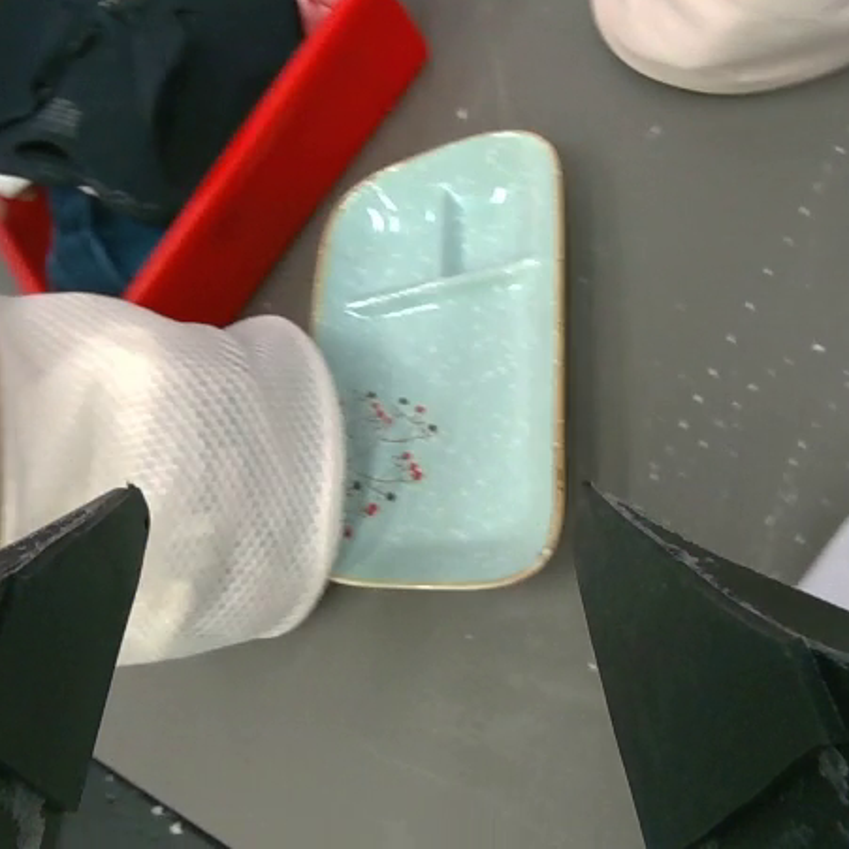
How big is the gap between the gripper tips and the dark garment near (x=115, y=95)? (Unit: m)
0.351 m
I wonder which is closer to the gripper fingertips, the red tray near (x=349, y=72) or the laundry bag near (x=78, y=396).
the laundry bag
